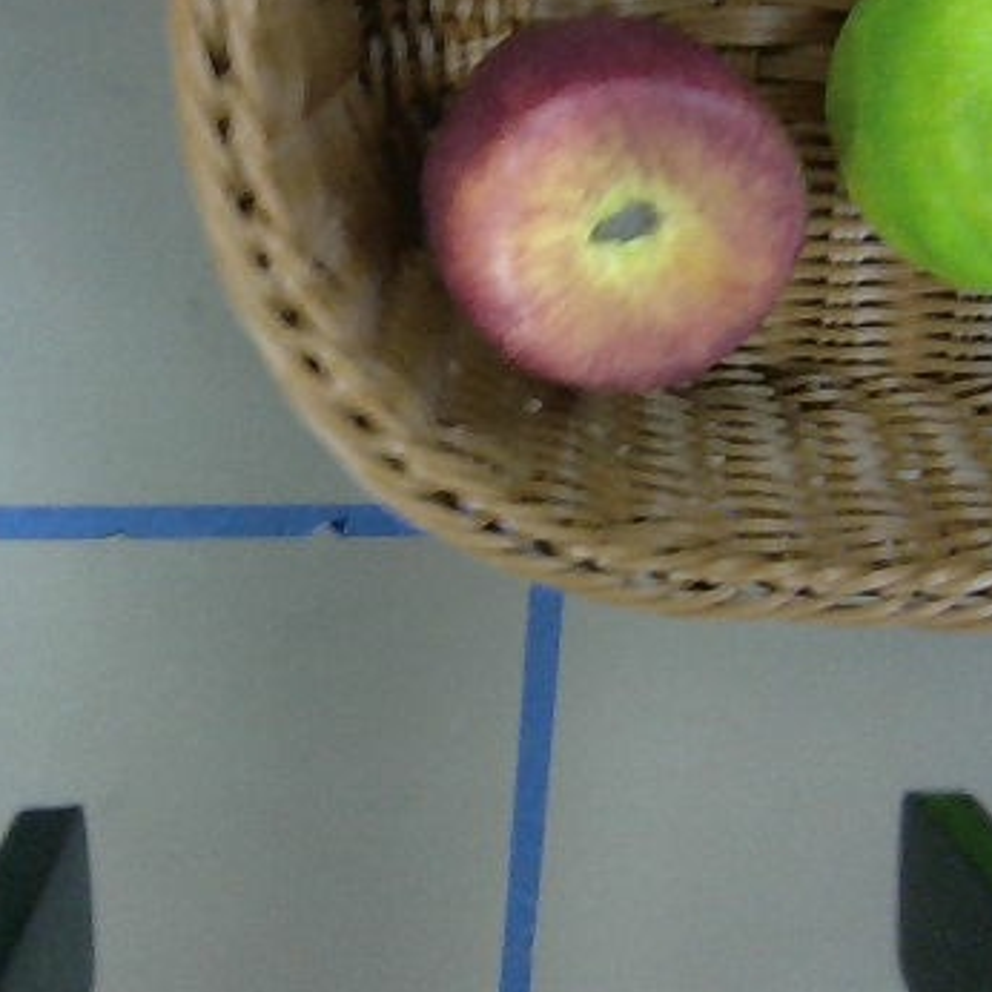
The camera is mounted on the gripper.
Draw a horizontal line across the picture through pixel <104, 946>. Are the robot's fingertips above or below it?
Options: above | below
above
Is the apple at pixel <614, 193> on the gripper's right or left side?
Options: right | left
right
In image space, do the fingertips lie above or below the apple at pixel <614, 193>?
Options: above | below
below
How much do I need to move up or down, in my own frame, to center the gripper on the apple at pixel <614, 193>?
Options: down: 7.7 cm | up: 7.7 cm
up: 7.7 cm
